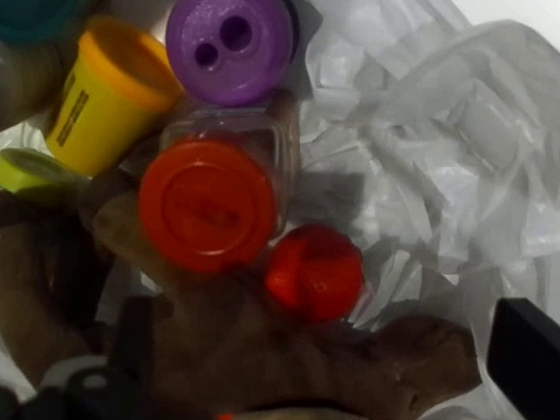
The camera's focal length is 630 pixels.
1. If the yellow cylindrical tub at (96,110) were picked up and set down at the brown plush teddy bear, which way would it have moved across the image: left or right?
right
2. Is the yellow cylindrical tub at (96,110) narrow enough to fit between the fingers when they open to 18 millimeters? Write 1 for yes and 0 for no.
0
